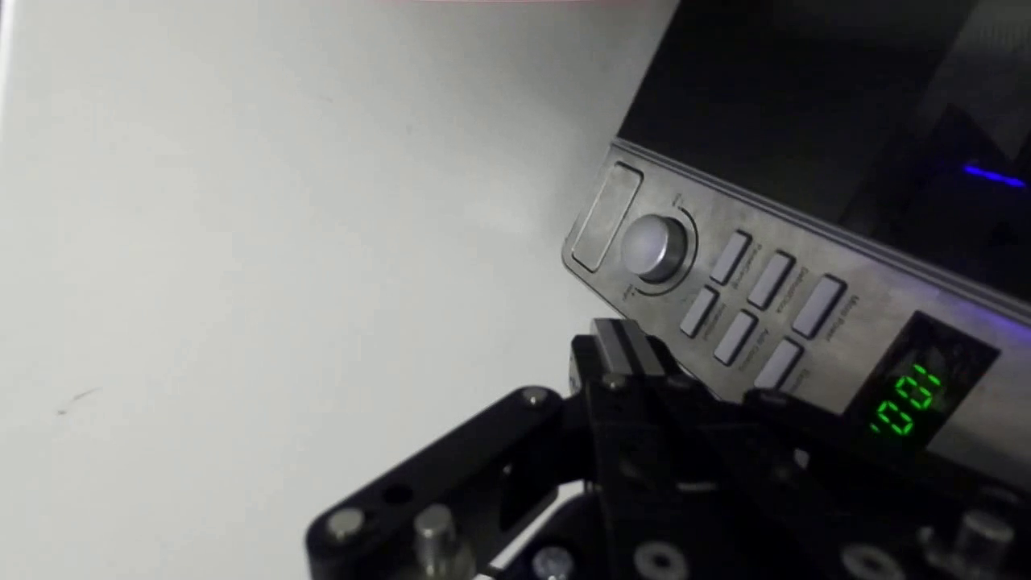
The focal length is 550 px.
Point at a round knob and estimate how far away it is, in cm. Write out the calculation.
Location: (652, 249)
Edges: (647, 282), (661, 216)
Size in the image = √((661 − 647)² + (282 − 216)²) = 67 px
Physical size ≈ 3.2 cm
Depth = focal length × physical size / size in the image = 550 × 3.2 / 67 = 26.3 cm
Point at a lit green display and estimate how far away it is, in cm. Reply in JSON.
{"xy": [906, 395], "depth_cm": 17.4}
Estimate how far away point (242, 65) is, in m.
0.237
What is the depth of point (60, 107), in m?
0.218
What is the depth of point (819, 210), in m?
0.209
